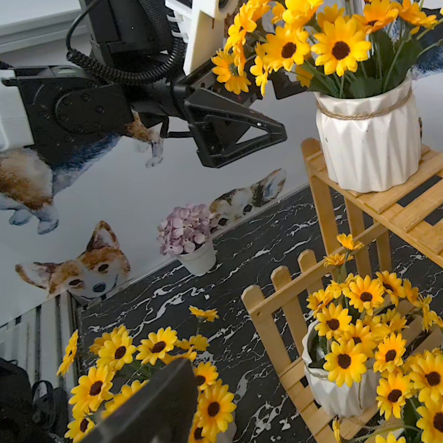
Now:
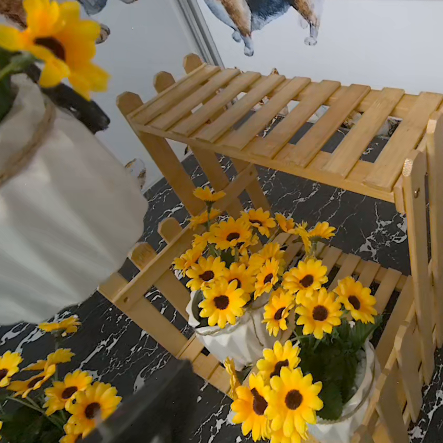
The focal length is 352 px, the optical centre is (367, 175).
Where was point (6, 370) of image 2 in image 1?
[164, 344]
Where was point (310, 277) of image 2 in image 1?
[436, 376]
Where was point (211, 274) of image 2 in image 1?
[337, 324]
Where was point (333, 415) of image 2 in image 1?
out of view
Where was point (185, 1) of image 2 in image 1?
hidden
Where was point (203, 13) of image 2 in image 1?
hidden
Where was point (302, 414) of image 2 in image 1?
out of view
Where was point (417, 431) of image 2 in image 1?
out of view
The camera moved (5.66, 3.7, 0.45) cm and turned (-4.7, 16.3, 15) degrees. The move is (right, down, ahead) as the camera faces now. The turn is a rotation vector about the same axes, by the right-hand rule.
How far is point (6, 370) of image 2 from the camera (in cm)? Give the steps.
Same point in image 1: (164, 344)
Lens distortion: small, but non-square pixels can throw off triangulation
Depth ~ 30.0 cm
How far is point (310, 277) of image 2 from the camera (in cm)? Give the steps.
Same point in image 1: (436, 376)
Lens distortion: small, but non-square pixels can throw off triangulation
Depth ~ 30.0 cm
